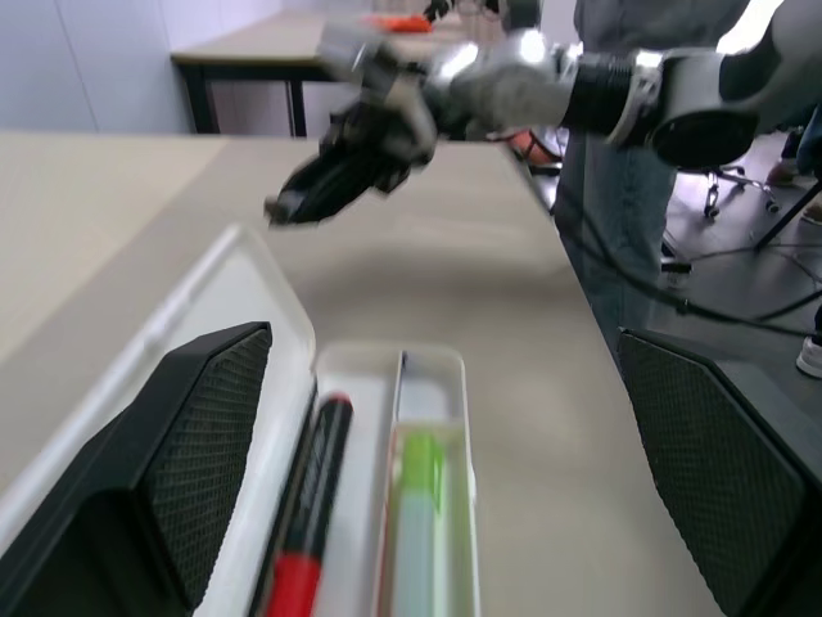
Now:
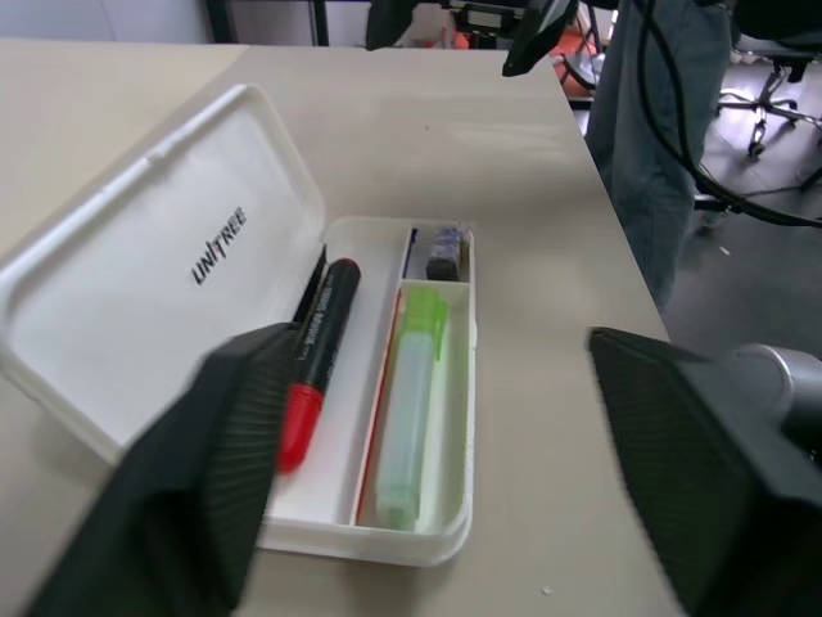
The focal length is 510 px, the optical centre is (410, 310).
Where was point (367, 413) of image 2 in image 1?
[369, 579]
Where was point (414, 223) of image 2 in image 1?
[404, 347]
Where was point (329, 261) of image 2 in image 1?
[321, 394]
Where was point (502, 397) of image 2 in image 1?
[505, 551]
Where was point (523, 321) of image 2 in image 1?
[519, 457]
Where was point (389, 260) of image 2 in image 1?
[381, 385]
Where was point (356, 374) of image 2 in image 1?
[354, 530]
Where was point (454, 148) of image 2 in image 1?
[436, 254]
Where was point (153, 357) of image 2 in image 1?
hidden
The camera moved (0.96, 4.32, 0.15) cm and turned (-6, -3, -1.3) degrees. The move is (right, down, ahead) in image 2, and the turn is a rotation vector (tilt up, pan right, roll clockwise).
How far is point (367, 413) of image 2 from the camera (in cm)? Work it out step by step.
Same point in image 1: (369, 579)
Lens distortion: small
Without the rotation = (369, 579) rotated by (6, 3, 1.3) degrees = (392, 513)
Shift in y = 513 - 413 = 100 px
Pixels from centre = 513 - 310 = 203 px
Depth = (focal length * move down - pixels from centre * move ahead) / shift = (510 * 4.32 - 203 * 0.15) / 100 = (2203.2 - 30.45) / 100 = 2172.75 / 100 = 21.7 cm
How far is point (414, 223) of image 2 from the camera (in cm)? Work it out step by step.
Same point in image 1: (404, 347)
Lens distortion: small
Without the rotation = (404, 347) rotated by (6, 3, 1.3) degrees = (430, 294)
Shift in y = 294 - 223 = 71 px
Pixels from centre = 294 - 310 = -16 px
Depth = (focal length * move down - pixels from centre * move ahead) / shift = (510 * 4.32 - (-16) * 0.15) / 71 = (2203.2 - (-2.4)) / 71 = 2205.6 / 71 = 31.1 cm
